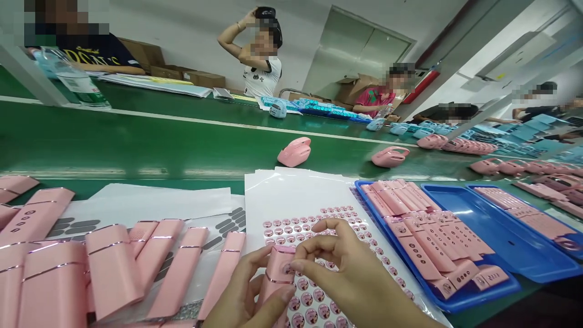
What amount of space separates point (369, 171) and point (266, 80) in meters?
1.213

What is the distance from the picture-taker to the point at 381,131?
1.259 meters

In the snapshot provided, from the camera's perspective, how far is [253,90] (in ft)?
4.038

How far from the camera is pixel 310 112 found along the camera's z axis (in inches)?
44.57

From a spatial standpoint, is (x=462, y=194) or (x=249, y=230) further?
(x=462, y=194)

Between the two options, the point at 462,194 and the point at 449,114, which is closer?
the point at 462,194

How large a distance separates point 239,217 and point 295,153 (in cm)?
26.4

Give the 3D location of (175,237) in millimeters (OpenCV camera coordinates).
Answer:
(-182, 155, 232)

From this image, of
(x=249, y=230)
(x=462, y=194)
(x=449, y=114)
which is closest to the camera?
(x=249, y=230)

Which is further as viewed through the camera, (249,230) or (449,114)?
(449,114)

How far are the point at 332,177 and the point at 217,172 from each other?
1.146 feet

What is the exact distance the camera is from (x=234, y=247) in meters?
0.229

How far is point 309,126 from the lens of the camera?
1150mm

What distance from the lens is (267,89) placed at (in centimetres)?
122.4

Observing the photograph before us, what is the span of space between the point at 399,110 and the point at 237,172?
12.967 ft

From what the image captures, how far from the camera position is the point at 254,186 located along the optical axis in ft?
1.187

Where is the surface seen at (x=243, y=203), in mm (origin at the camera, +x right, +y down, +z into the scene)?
(-96, 111, 318)

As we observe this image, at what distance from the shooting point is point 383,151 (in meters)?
0.573

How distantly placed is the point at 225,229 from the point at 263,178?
0.178 meters

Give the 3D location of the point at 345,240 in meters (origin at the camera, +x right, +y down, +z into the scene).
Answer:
(0.058, 0.097, 0.139)

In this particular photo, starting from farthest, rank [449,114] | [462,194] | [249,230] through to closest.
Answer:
[449,114] → [462,194] → [249,230]

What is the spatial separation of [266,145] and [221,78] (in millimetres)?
1871

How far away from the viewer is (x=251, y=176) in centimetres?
39.3
